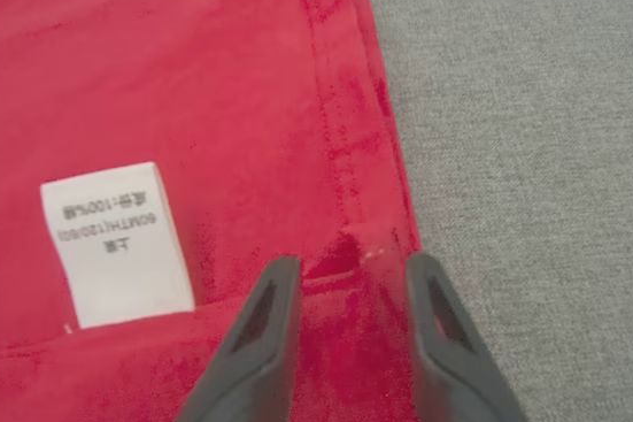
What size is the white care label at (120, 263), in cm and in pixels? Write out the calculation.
Real size ~ 3.5 cm
Edge pixels: (96, 172), (136, 319)
Size in the image = sqrt((136 - 96)**2 + (319 - 172)**2) = 152 px
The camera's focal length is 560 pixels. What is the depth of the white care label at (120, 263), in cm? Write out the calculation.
Distance from the camera = focal length * real size / size in the image = 560 * 3.5 / 152 = 12.9 cm
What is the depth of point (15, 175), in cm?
16.9
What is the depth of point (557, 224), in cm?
15.2
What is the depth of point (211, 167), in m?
0.169
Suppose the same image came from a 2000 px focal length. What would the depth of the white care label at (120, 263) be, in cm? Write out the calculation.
Distance from the camera = focal length * real size / size in the image = 2000 * 3.5 / 152 = 46.1 cm
